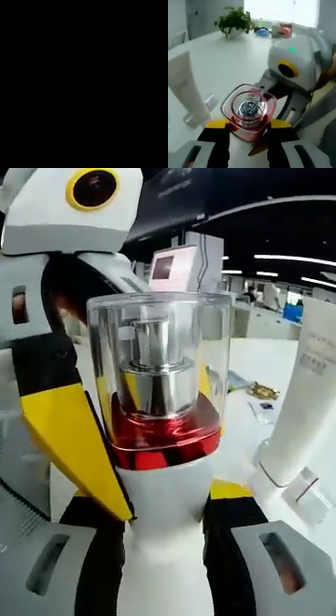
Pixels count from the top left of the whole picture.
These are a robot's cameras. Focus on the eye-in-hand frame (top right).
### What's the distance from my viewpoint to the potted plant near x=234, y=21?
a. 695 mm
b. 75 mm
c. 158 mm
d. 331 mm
a

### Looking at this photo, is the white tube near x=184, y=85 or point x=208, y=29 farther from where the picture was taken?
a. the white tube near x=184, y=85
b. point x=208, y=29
b

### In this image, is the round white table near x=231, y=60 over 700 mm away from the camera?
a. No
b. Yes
a

